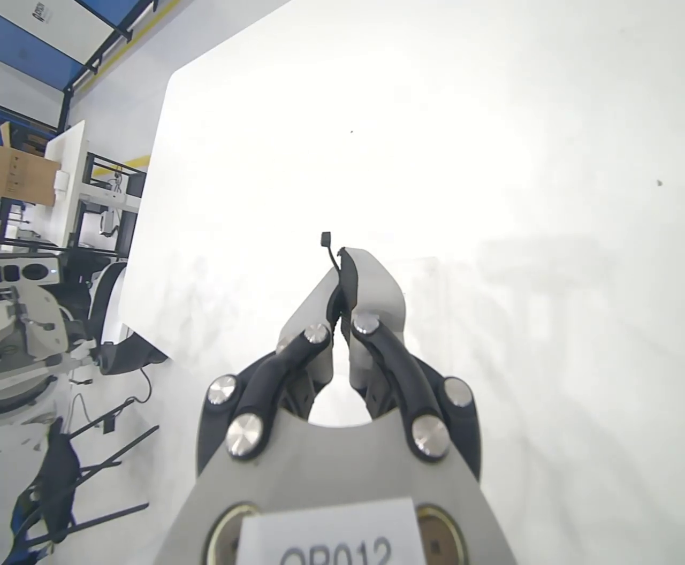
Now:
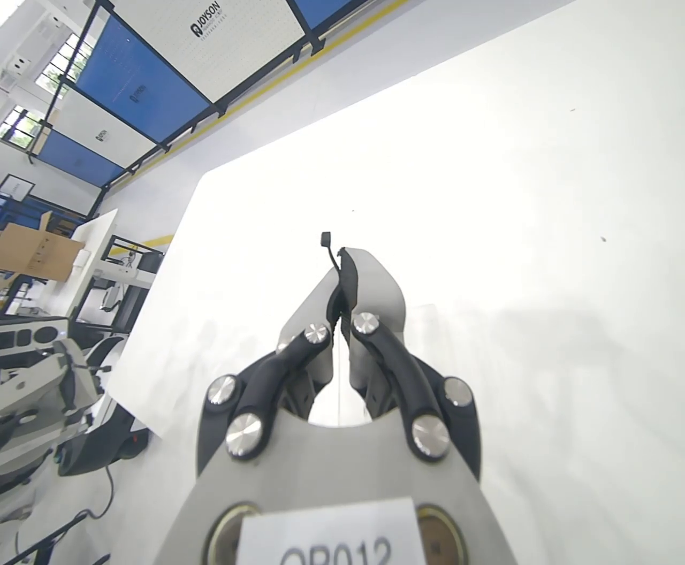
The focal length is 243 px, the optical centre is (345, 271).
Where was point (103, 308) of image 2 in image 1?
[102, 233]
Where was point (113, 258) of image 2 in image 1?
[99, 179]
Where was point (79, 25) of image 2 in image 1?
out of view
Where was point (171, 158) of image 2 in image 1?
[136, 50]
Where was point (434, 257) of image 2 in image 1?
[443, 195]
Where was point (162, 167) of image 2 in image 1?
[127, 62]
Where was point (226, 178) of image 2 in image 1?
[198, 80]
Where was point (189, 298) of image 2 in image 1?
[178, 231]
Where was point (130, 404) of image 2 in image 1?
[139, 328]
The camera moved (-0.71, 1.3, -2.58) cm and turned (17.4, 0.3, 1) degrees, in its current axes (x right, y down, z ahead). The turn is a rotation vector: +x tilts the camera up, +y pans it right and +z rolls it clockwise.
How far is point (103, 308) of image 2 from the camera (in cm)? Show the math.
In image 1: (102, 233)
Lens distortion: too large to triangulate
Depth ≈ 203.8 cm
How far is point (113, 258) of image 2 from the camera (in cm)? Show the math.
In image 1: (99, 179)
Lens distortion: too large to triangulate
Depth ≈ 220.8 cm
